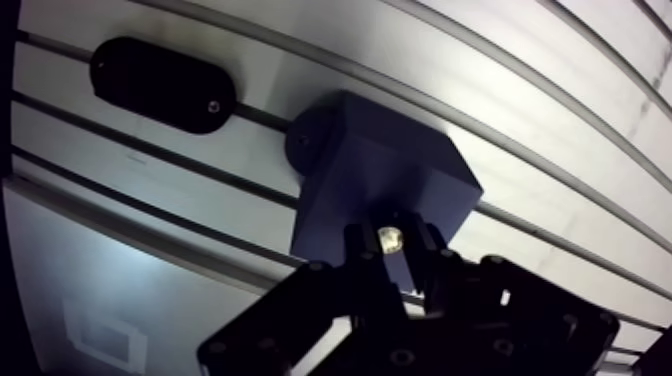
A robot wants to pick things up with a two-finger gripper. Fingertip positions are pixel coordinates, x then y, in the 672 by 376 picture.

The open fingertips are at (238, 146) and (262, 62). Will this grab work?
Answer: No

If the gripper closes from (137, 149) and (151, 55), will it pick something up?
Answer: No

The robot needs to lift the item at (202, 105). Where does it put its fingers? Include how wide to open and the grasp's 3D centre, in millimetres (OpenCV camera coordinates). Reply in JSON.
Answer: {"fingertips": [[136, 122], [155, 25]], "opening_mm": 67, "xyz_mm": [-113, -74, 218]}

